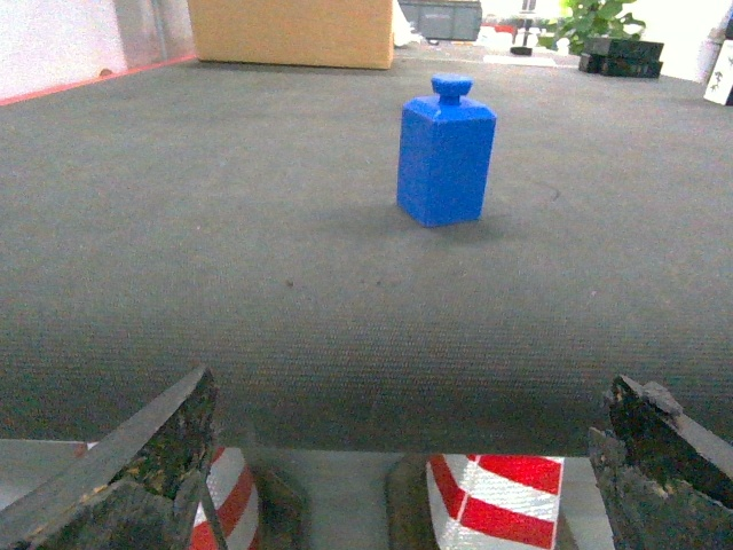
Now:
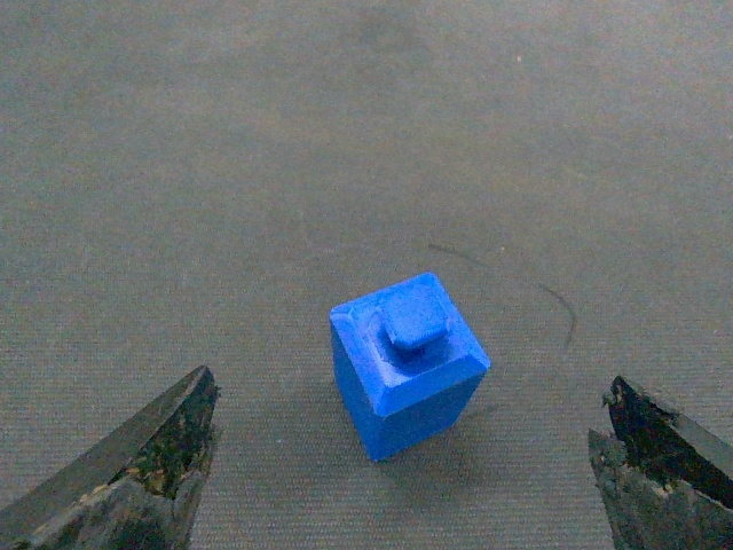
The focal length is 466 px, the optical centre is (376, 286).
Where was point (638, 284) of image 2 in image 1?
[602, 184]
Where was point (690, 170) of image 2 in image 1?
[635, 154]
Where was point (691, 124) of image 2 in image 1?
[634, 141]
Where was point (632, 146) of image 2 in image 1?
[592, 146]
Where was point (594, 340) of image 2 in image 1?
[574, 199]
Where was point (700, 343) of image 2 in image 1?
[650, 203]
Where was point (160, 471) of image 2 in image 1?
on the gripper
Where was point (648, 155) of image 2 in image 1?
[604, 149]
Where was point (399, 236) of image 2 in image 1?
hidden
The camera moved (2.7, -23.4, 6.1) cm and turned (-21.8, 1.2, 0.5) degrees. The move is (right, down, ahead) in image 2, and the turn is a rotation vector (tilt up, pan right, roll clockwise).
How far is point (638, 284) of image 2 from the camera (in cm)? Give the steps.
Match in image 1: (602, 184)
Lens distortion: small
Without the rotation = (602, 184) rotated by (21.8, -1.2, -0.5) degrees = (627, -30)
Shift in y = -30 − 284 = -314 px
Pixels from centre = -30 − 286 = -316 px
Depth = (focal length × move down − pixels from centre × move ahead) ÷ shift = (466 × (-23.4) − (-316) × 6.1) ÷ (-314) = (-10904.4 − (-1927.6)) ÷ (-314) = -8976.8 ÷ (-314) = 28.6 cm
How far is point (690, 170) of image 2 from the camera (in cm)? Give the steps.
Match in image 1: (635, 154)
Lens distortion: small
Without the rotation = (635, 154) rotated by (21.8, -1.2, -0.5) degrees = (674, -72)
Shift in y = -72 − 170 = -242 px
Pixels from centre = -72 − 286 = -358 px
Depth = (focal length × move down − pixels from centre × move ahead) ÷ shift = (466 × (-23.4) − (-358) × 6.1) ÷ (-242) = (-10904.4 − (-2183.8)) ÷ (-242) = -8720.6 ÷ (-242) = 36.0 cm
